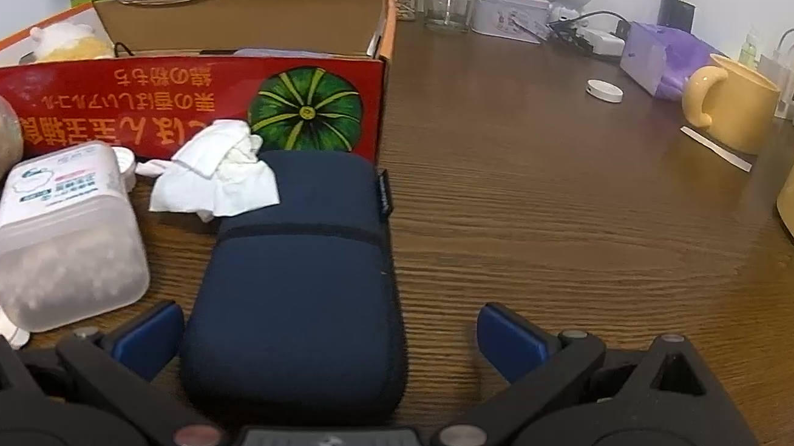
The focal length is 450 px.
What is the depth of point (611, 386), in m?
0.076
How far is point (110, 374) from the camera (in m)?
0.070
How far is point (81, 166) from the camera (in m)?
0.181
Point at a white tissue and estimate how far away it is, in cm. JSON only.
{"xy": [215, 177], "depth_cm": 19.1}
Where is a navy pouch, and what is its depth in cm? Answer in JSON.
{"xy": [292, 333], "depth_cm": 13.6}
